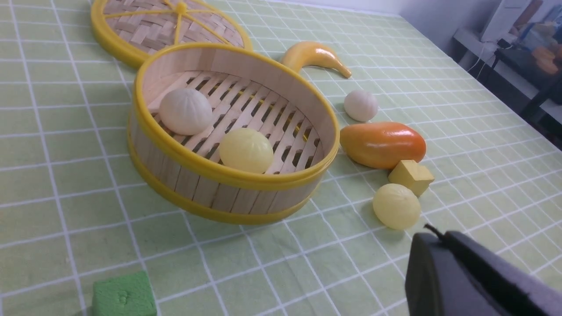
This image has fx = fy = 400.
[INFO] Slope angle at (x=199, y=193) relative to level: 87°
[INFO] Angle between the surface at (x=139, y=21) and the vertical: 77°
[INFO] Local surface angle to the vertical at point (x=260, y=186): 1°
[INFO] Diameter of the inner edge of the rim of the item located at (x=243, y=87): 21.0 centimeters
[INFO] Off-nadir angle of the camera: 52°
